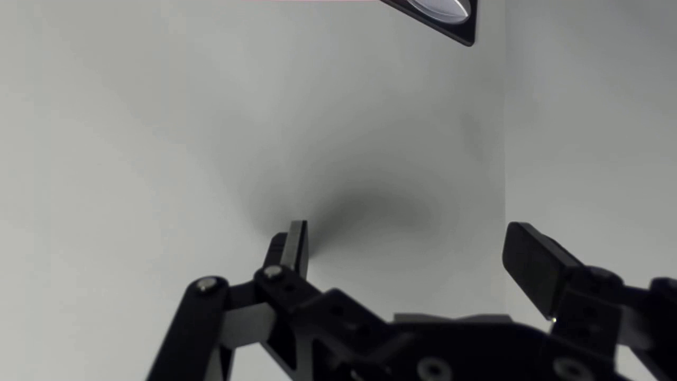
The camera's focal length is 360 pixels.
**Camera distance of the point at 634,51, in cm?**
58.1 cm, roughly.

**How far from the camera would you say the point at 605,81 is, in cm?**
It's about 48.7 cm away.

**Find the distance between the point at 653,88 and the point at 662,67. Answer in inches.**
Estimated: 3.7 in.

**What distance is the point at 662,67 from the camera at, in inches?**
Its depth is about 23.7 in.

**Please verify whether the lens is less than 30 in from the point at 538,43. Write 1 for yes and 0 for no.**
1

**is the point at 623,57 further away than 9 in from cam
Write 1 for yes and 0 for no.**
1

